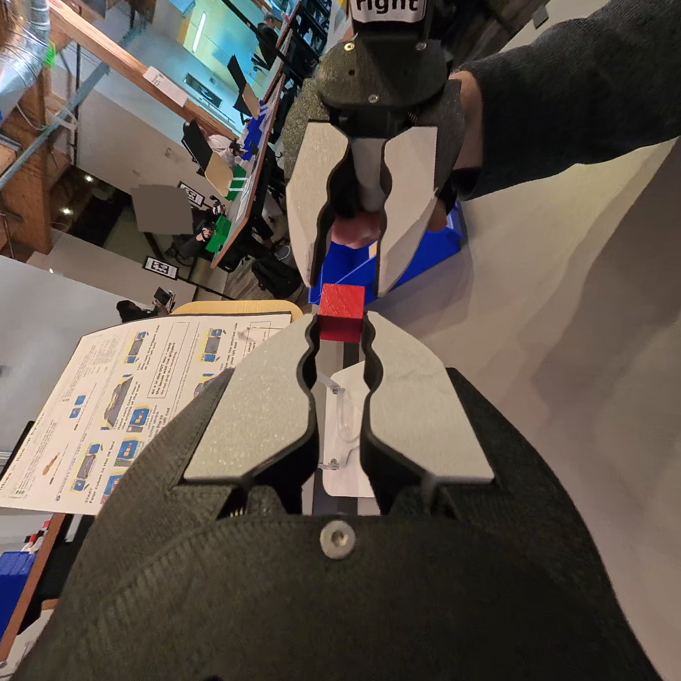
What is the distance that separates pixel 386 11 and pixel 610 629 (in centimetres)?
24.3

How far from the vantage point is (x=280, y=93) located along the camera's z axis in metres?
3.037

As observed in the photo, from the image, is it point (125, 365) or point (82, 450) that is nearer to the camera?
point (82, 450)

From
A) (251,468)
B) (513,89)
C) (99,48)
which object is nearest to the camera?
(251,468)

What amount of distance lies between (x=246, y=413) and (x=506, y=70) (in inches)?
11.34

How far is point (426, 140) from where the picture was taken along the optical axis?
14.8 cm

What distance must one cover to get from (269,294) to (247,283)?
104.8 cm

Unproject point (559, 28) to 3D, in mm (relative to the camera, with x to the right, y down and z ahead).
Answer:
(160, -227, 209)

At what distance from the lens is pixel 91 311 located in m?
3.837

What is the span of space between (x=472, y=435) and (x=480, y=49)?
2.635 meters

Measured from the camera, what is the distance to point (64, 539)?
3.599 ft

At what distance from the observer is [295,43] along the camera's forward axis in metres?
3.724

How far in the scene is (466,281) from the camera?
0.427 m

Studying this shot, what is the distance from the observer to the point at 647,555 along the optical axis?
220mm

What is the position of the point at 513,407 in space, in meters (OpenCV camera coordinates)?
(0.196, 0.075, 0.324)

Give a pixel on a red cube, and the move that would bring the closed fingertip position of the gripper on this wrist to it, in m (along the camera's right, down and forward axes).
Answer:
[342, 311], offset (0.001, -0.003, -0.014)

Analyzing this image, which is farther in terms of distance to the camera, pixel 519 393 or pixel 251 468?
pixel 519 393

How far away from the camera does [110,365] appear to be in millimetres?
459
